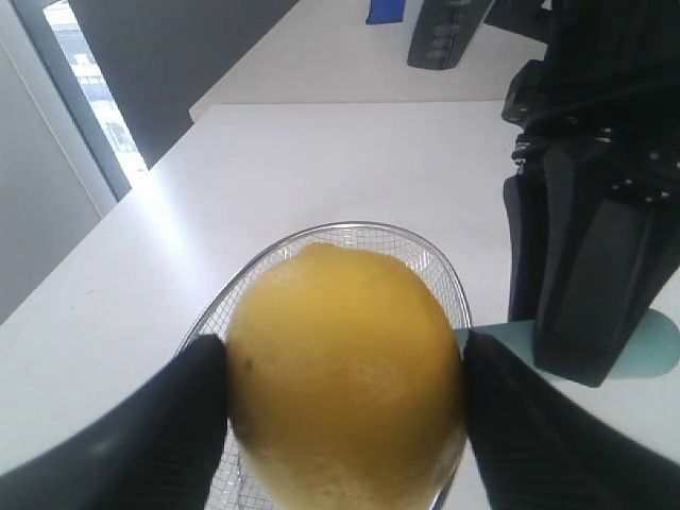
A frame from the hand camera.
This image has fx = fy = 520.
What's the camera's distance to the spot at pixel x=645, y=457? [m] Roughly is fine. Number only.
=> 0.07
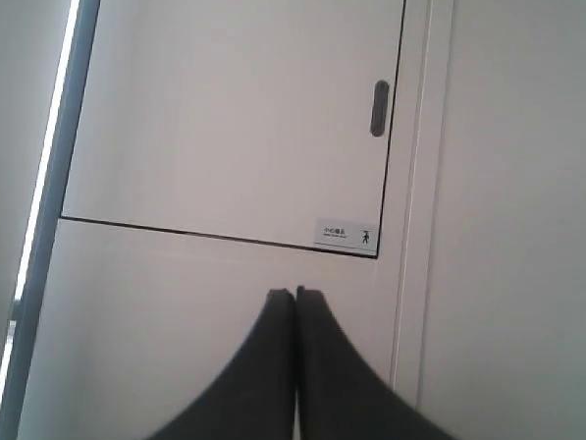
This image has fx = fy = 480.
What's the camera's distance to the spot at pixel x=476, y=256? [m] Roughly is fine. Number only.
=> 0.62
